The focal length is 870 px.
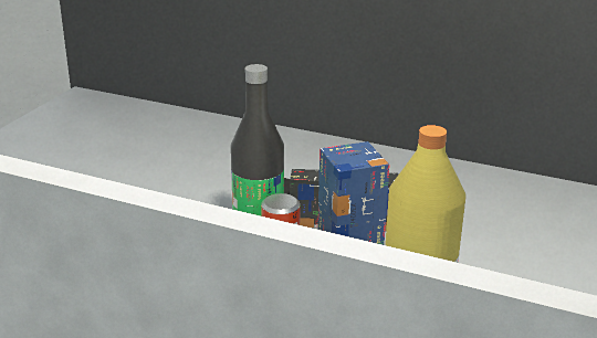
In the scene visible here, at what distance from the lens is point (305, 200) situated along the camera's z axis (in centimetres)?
136.7

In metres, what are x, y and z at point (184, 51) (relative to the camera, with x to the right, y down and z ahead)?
(-0.231, -0.237, 1.757)

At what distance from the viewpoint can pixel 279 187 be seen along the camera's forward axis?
123.7 cm

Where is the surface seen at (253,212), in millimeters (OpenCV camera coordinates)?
(-64, 62, 1238)

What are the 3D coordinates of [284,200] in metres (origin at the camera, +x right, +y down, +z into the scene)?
(-0.019, 0.043, 1.196)

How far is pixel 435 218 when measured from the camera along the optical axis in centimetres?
98.0

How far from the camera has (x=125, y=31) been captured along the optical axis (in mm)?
1795

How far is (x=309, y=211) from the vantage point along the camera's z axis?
1376 mm

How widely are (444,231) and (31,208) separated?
54.0cm

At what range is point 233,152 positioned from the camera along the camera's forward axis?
3.982 feet

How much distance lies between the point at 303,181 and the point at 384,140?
349 millimetres

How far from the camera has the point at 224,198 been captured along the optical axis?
4.833 ft

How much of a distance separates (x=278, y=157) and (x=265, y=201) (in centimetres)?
6.6

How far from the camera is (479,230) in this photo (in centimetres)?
138.9

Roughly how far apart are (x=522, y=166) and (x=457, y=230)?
60.5 cm

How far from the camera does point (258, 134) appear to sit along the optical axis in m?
1.195
